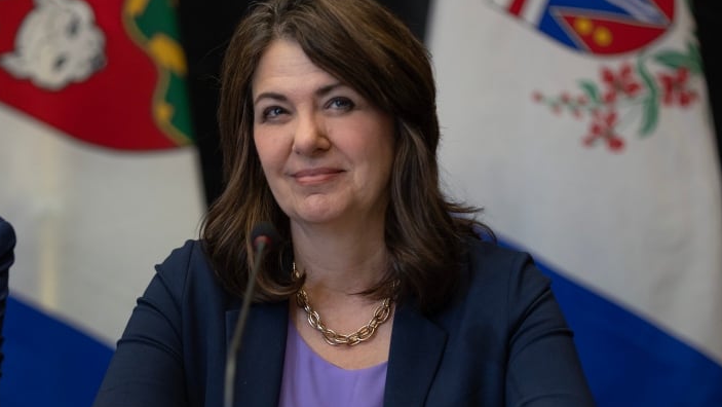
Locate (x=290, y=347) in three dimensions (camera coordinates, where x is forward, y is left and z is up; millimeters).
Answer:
(3766, 124, -253)

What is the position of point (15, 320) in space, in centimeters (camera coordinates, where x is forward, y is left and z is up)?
(514, 83, -28)

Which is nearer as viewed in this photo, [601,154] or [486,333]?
[486,333]

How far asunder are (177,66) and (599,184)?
1.09 meters

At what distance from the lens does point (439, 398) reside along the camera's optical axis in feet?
11.6

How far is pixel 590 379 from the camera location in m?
5.37

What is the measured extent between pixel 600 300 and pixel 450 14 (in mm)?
808

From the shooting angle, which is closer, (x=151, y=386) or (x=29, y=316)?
(x=151, y=386)

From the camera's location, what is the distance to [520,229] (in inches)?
214

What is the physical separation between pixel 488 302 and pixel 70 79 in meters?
1.75

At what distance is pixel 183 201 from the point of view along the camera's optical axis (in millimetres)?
5287

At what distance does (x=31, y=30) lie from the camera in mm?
5054

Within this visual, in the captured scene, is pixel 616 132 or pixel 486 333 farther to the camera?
pixel 616 132

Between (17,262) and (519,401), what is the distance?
204 cm

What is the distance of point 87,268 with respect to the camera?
5208 millimetres

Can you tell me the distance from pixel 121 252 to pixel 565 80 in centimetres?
118

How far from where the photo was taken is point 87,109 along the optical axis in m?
5.16

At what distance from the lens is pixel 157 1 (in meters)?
5.25

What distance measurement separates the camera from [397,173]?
3.84 metres

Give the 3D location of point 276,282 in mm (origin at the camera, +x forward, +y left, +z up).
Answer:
(3814, 150, -140)

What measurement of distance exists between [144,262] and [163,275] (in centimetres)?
140
